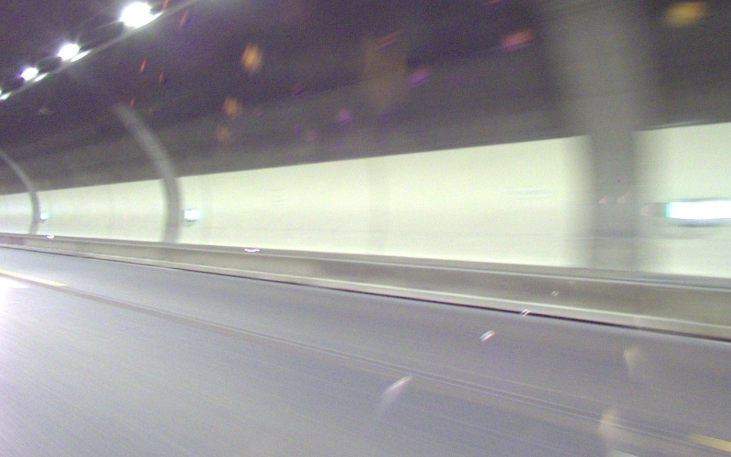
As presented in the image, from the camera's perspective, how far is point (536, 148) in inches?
493

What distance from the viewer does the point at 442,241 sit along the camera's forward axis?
14.5 meters

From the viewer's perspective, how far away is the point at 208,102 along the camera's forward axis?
19186mm

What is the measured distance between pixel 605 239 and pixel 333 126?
8.70 m

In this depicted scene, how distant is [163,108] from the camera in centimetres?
2118

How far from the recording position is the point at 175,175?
79.7 feet

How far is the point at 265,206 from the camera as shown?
2010 centimetres

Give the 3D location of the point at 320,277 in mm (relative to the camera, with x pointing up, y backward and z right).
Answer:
(-896, -9950, -843)

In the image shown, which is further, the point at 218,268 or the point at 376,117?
the point at 376,117

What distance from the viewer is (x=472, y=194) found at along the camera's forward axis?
45.8ft

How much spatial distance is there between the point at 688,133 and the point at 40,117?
30.0m

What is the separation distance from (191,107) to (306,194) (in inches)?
236

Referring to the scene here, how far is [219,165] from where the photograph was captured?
21514mm

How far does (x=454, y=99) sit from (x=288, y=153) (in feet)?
24.1

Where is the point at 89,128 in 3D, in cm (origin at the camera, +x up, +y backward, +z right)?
(487, -2618, -1379)

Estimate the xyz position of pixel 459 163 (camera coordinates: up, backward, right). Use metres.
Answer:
(1.72, -14.07, 2.56)

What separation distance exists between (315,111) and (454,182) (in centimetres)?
519

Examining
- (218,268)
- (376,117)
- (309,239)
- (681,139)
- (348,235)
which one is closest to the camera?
(681,139)

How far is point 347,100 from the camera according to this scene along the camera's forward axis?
50.4 feet

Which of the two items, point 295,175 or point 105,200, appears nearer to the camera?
point 295,175

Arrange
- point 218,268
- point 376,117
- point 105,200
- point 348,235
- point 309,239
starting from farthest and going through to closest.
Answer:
point 105,200
point 309,239
point 348,235
point 376,117
point 218,268

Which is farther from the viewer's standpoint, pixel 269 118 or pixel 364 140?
pixel 269 118

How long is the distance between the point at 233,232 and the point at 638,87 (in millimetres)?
15760
